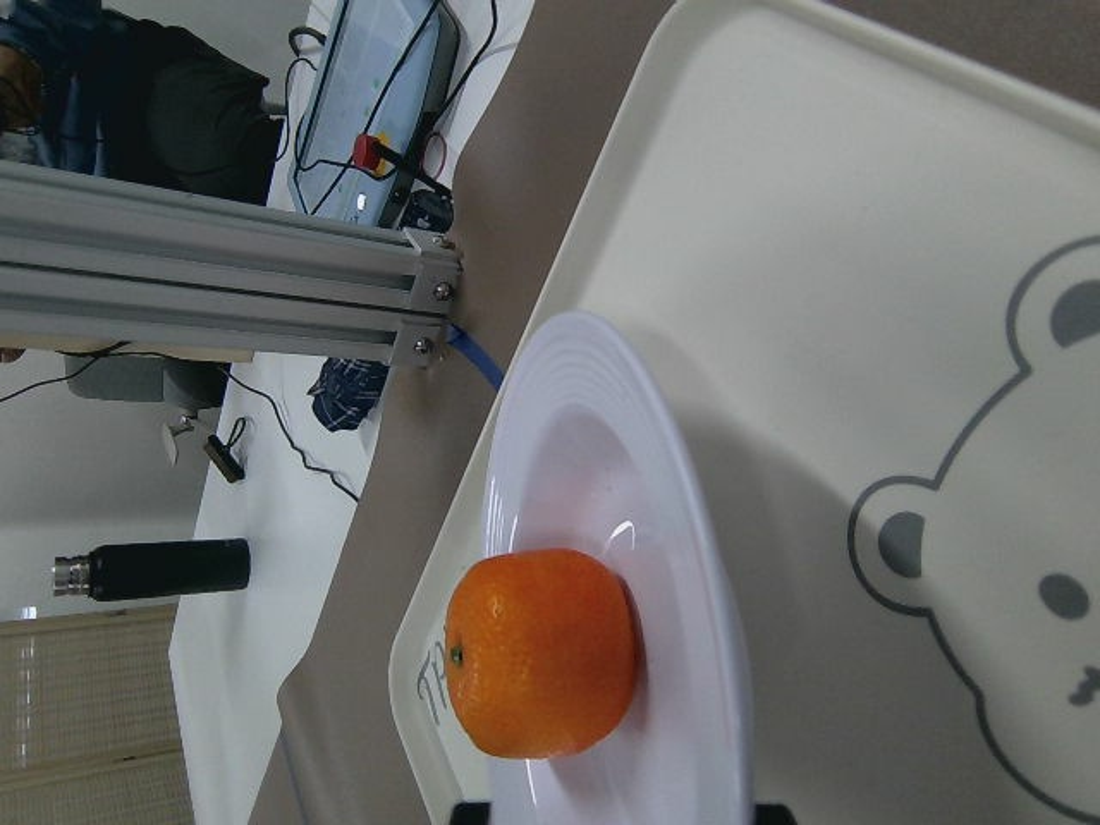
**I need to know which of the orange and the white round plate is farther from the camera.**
white round plate

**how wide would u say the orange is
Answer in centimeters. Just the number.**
5.6

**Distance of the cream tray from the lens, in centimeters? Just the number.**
22.0

